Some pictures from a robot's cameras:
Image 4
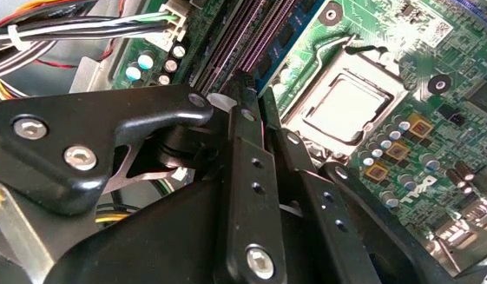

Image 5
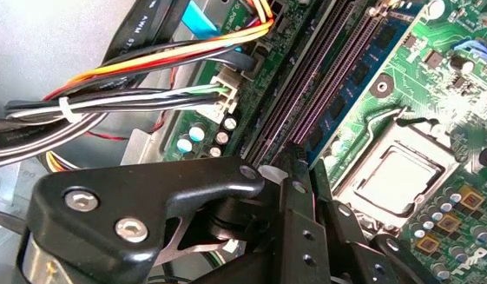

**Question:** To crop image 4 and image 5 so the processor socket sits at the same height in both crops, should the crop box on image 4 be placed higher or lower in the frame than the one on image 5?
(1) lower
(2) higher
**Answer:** (2)

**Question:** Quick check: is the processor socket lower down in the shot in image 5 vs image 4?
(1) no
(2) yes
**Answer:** (2)

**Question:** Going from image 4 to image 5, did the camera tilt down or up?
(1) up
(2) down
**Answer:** (1)

